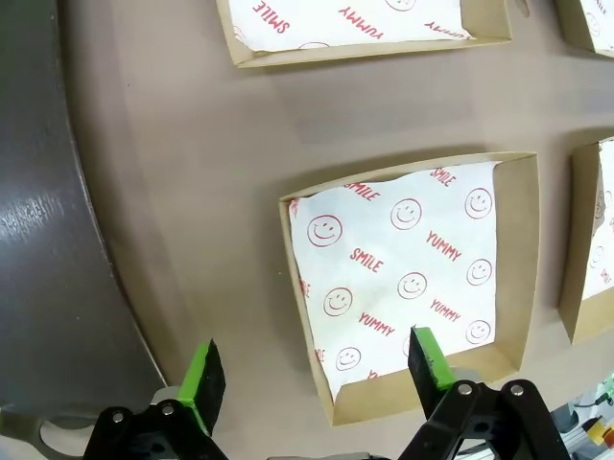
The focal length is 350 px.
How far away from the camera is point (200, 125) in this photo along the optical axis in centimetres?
16.1

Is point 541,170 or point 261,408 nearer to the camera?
point 541,170

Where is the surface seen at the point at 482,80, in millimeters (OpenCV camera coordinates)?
(96, -84, 161)

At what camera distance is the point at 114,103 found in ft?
0.504

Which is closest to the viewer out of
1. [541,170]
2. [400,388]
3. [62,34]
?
[62,34]

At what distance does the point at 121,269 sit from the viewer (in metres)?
0.181

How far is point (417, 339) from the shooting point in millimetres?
126

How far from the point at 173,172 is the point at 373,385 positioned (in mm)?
177

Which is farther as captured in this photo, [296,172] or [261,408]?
[261,408]

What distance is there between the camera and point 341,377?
20.9 centimetres

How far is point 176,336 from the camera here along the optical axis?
196 millimetres

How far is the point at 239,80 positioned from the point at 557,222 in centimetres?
21.5

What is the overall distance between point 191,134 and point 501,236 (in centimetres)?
18.3

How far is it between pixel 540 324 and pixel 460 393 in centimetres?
18.3

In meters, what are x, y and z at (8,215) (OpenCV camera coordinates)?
(-0.190, -0.013, 0.163)

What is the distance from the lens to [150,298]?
0.613 ft

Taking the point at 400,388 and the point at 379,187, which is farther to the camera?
the point at 400,388

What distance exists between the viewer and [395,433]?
0.774 feet

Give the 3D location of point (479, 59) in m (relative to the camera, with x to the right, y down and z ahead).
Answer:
(0.095, -0.096, 0.157)

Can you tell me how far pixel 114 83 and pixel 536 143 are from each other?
0.242m

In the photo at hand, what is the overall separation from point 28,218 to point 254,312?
0.154 metres

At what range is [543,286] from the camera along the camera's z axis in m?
0.204

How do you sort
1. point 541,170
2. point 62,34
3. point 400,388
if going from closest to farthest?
point 62,34, point 541,170, point 400,388
